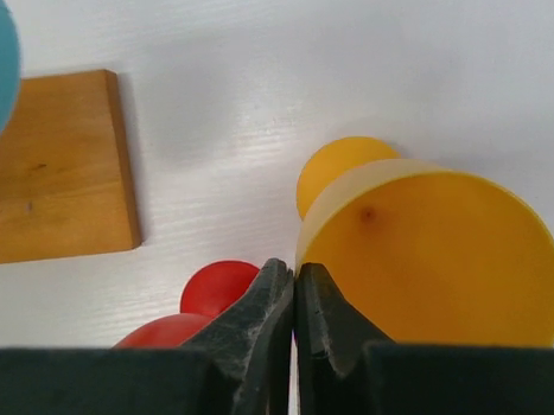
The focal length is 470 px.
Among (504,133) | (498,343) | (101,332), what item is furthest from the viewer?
(101,332)

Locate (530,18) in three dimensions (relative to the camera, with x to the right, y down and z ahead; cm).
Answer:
(16.8, -12.5, 29.8)

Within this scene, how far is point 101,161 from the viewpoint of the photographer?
31.3 cm

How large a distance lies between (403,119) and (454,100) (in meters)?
0.036

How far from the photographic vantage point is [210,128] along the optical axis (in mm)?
322

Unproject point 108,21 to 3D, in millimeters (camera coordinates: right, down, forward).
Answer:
(-113, -124, 318)

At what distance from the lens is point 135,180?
33.0 cm

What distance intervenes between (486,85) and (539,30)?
0.049 metres

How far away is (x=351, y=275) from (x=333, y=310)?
0.234 feet

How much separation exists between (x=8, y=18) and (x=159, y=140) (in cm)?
16.7

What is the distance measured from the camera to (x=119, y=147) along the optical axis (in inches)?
12.41

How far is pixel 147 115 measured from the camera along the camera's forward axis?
0.324 metres

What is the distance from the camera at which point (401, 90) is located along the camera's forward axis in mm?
310

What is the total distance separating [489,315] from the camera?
14.3 cm

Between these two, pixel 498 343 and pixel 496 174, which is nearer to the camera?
pixel 498 343

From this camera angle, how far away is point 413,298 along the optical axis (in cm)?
16.1

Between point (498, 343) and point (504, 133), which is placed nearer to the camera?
point (498, 343)

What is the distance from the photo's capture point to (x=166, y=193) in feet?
1.084

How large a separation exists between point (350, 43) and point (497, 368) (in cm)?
30.3

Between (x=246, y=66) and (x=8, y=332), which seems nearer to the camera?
(x=246, y=66)

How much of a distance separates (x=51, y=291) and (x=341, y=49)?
0.876 ft

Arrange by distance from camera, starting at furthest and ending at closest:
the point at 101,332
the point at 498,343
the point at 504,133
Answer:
the point at 101,332 > the point at 504,133 > the point at 498,343

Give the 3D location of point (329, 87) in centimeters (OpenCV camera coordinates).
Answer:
(3.5, -8.1, 31.3)
